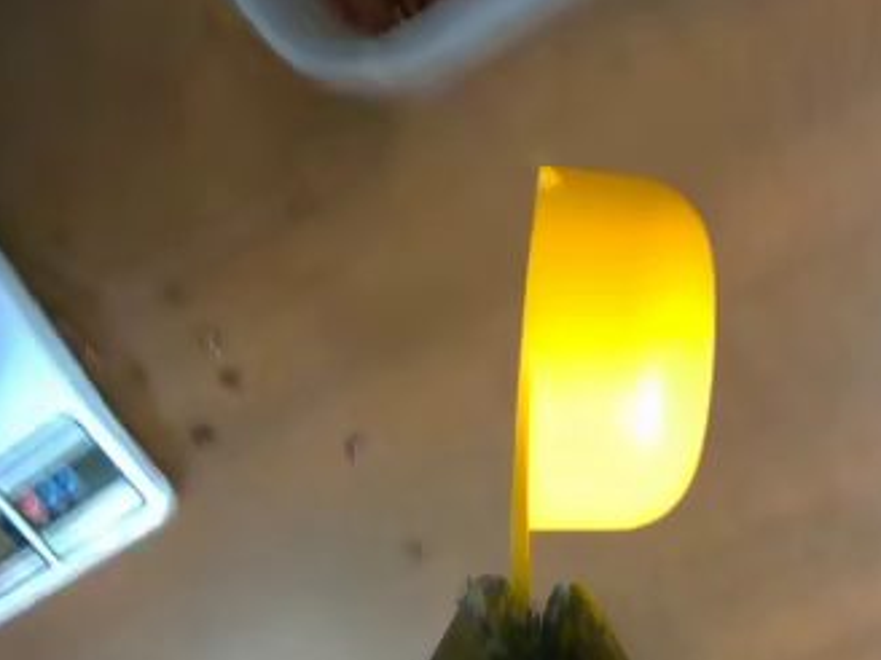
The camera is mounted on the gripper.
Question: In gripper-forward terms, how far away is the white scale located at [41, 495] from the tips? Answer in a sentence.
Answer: For the fingertips to be even with the white scale, the arm must advance 26.0 centimeters.

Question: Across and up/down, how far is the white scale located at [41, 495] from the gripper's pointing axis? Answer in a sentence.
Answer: The alignment correction needed for the white scale located at [41, 495] in the gripper's own frame is 23.8 centimeters to the left and 17.9 centimeters down.

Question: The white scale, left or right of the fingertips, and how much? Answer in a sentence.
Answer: Taken left-right from the claw, the white scale is located 23.8 centimeters to the left.

